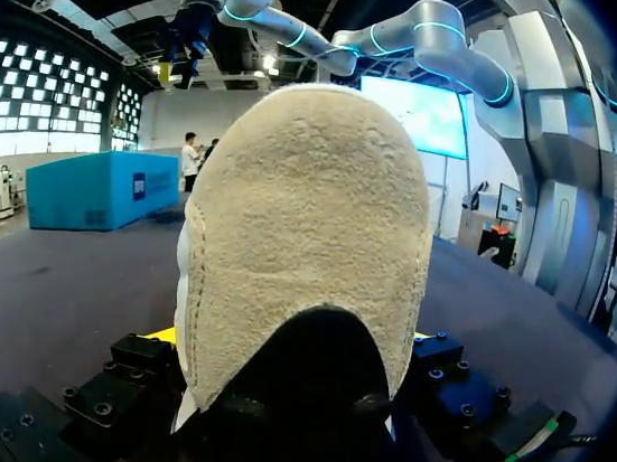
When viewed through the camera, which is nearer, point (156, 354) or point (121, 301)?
point (156, 354)

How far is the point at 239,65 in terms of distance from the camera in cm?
465.0

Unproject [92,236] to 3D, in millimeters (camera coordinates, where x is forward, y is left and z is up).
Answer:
(263, 346, -7)

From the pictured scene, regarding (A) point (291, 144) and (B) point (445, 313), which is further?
(B) point (445, 313)

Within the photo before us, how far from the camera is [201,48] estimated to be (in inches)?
13.55

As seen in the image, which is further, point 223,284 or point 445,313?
point 445,313

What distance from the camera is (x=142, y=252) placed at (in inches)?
9.50

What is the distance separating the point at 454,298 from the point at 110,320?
12.01 inches

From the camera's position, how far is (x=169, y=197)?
562 mm

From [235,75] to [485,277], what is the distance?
21.737ft

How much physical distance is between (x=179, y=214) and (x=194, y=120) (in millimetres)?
6051

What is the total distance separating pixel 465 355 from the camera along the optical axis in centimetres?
12.2

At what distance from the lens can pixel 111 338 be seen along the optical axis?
0.328 ft

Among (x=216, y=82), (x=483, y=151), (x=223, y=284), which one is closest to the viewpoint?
(x=223, y=284)

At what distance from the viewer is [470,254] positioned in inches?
14.05

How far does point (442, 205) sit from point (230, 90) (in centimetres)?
556.6

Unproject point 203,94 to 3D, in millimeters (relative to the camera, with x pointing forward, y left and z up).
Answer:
(5028, 2678, 3626)

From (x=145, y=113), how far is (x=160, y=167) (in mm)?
6729

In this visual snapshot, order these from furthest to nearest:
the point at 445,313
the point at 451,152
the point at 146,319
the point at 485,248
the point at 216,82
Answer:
1. the point at 216,82
2. the point at 485,248
3. the point at 451,152
4. the point at 445,313
5. the point at 146,319

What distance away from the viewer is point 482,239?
2062mm

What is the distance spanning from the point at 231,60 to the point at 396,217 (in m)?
6.323

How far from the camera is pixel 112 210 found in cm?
29.7

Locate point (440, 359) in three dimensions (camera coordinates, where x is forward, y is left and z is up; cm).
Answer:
(6.6, -4.8, -4.5)
